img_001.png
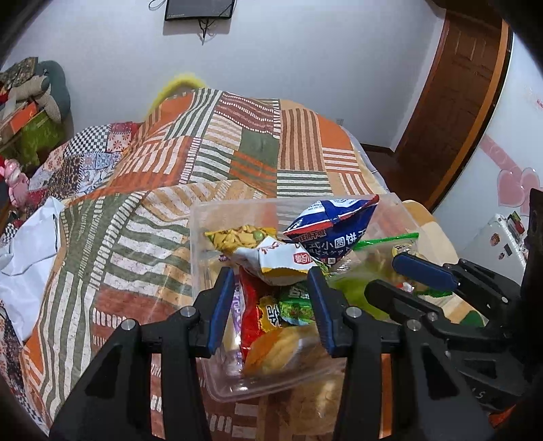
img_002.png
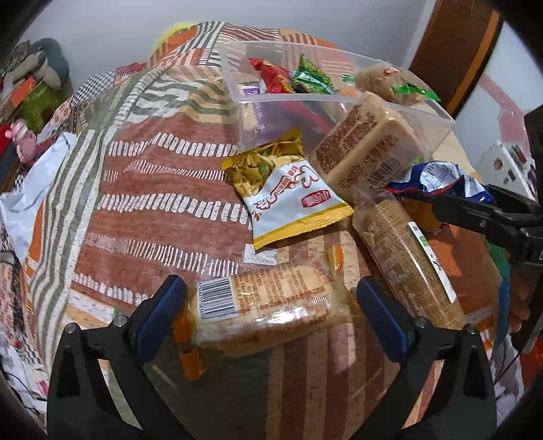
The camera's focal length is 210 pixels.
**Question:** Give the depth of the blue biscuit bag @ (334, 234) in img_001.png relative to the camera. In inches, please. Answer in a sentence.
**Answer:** In camera coordinates, the blue biscuit bag @ (334, 234) in img_001.png has a depth of 7.0 in.

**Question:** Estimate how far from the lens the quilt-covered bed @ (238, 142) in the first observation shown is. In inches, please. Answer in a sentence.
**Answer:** The range from the camera to the quilt-covered bed @ (238, 142) in the first observation shown is 17.6 in.

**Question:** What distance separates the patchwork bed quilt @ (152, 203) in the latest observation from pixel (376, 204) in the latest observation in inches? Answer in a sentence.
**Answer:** Pixel (376, 204) in the latest observation lies at a distance from the patchwork bed quilt @ (152, 203) in the latest observation of about 6.2 in.

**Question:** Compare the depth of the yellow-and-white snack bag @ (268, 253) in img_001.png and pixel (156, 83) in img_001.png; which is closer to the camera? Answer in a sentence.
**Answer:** Between the yellow-and-white snack bag @ (268, 253) in img_001.png and pixel (156, 83) in img_001.png, the lens is nearest to the yellow-and-white snack bag @ (268, 253) in img_001.png.

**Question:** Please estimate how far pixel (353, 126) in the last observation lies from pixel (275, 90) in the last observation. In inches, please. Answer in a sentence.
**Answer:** The distance separating pixel (353, 126) in the last observation and pixel (275, 90) in the last observation is roughly 2.8 in.

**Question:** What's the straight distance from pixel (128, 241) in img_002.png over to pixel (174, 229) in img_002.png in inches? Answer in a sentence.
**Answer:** Pixel (174, 229) in img_002.png lies at a distance from pixel (128, 241) in img_002.png of about 1.5 in.

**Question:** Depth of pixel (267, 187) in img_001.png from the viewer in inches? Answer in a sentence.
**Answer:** The camera sees pixel (267, 187) in img_001.png at a depth of 17.6 in.

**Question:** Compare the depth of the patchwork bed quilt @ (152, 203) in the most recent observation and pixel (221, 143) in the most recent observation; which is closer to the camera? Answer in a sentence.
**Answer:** Of the two, the patchwork bed quilt @ (152, 203) in the most recent observation and pixel (221, 143) in the most recent observation, the one nearest the camera is the patchwork bed quilt @ (152, 203) in the most recent observation.

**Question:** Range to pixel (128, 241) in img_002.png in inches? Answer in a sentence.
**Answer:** Looking through the camera, pixel (128, 241) in img_002.png is about 4.9 in away.

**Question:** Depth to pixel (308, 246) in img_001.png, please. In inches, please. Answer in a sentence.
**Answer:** Pixel (308, 246) in img_001.png has a depth from the camera of 7.1 in.

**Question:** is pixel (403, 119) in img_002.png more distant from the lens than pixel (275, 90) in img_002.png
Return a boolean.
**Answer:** false

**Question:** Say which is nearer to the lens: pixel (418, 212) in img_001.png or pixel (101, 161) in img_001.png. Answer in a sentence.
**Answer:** Of pixel (418, 212) in img_001.png and pixel (101, 161) in img_001.png, nearest the camera position is pixel (418, 212) in img_001.png.

